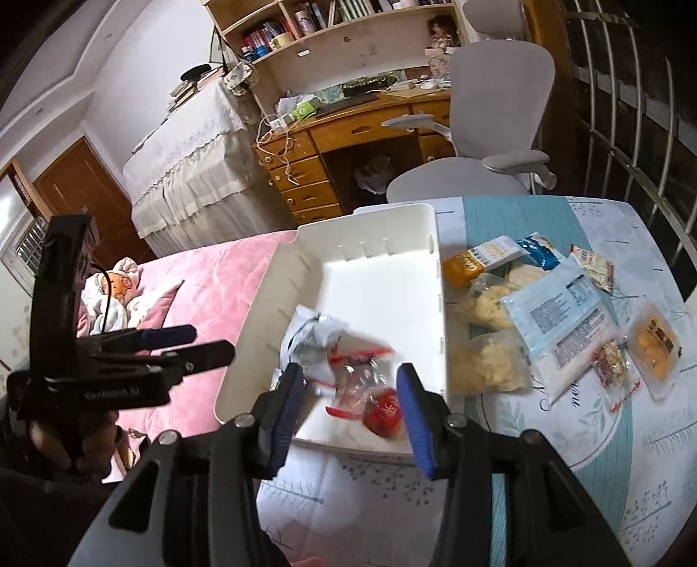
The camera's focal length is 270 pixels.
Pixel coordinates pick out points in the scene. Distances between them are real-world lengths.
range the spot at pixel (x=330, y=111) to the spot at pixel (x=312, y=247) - 99.7 centimetres
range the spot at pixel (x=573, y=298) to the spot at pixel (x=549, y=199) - 28.0 centimetres
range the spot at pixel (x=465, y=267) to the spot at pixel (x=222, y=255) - 86.2 centimetres
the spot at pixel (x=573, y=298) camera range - 22.8 centimetres
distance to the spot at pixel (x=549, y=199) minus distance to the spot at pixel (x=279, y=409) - 29.7 centimetres
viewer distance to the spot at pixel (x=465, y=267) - 31.7 centimetres
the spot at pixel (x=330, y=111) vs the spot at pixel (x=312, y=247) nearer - the spot at pixel (x=312, y=247)
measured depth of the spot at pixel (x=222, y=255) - 90.5 centimetres
